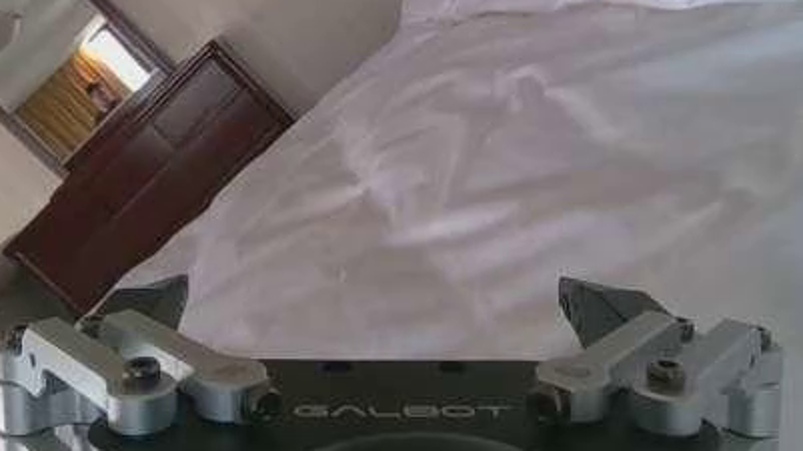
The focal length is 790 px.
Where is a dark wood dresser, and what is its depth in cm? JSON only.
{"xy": [157, 165], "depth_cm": 307.6}
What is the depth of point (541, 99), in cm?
62.1
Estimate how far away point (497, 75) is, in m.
0.728
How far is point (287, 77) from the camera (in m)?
3.522
